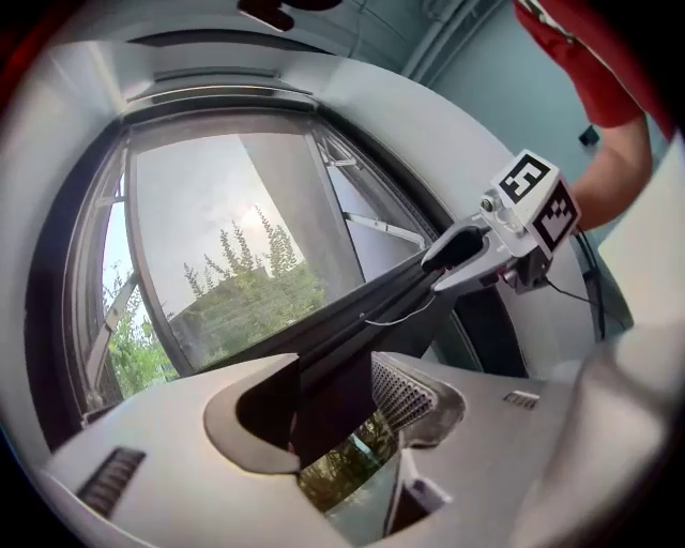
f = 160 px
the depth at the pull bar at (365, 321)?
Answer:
Looks like 6.9 in.
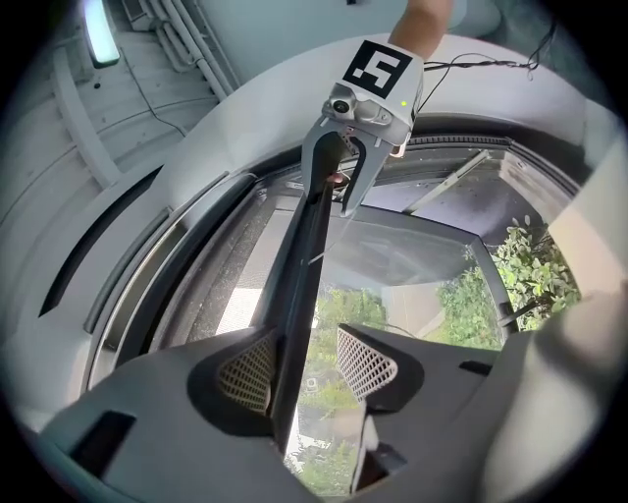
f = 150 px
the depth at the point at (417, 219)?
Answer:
Looks like 15.7 in.
